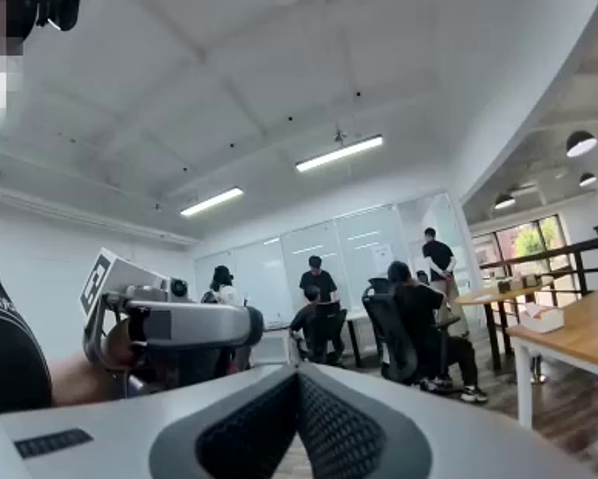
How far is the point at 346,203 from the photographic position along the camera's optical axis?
4440mm

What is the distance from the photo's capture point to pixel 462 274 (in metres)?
3.700

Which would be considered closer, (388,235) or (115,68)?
(115,68)

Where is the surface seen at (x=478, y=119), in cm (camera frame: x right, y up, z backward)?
(236.2, 160.2, -248.6)

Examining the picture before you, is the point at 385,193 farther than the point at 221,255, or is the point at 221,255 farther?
the point at 221,255

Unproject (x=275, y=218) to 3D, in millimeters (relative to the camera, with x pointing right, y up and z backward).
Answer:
(-486, 440, -4871)

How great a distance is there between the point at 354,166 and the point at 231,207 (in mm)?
2879

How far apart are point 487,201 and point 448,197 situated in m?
3.298

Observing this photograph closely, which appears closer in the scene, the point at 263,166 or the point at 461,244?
the point at 461,244

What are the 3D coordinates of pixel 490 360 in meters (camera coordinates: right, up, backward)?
(2.208, -1.359, -2.043)

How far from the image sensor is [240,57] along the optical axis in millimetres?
2488

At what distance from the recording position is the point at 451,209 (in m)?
3.776

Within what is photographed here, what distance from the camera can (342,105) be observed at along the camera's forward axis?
3542mm

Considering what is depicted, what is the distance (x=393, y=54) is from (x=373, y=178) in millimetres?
2176

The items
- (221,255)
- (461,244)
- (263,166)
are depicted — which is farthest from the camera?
(221,255)

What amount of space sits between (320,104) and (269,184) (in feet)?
6.830

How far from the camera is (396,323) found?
179.3 cm

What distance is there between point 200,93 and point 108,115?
141.3 cm

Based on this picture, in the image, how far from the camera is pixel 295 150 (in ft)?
13.633

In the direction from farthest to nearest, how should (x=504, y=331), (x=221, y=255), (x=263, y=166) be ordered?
(x=221, y=255) > (x=263, y=166) > (x=504, y=331)

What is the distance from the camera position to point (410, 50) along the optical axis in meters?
2.628

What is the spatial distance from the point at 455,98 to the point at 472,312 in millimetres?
3613

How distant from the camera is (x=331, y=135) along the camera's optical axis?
12.899 ft
